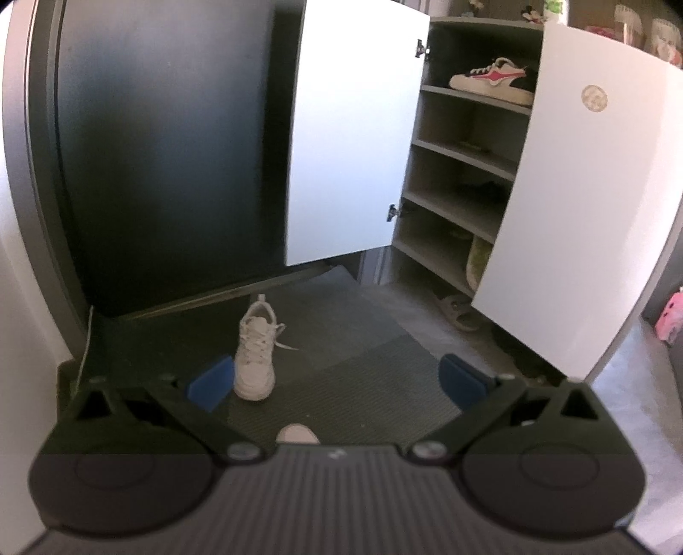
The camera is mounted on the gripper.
closer one? the spot at 583,325 / the spot at 484,349
The spot at 583,325.

Report the point-to-point distance between the spot at 410,286 and the spot at 601,239.
Around 75.4 centimetres.

Distance of the spot at 325,273 from the lens?
Around 117.5 centimetres.

Is the spot at 438,143 more in the foreground than the spot at 601,239? Answer yes or no.
No.

Could you estimate how far the spot at 410,286 is from the camera?
Around 118.4 centimetres.

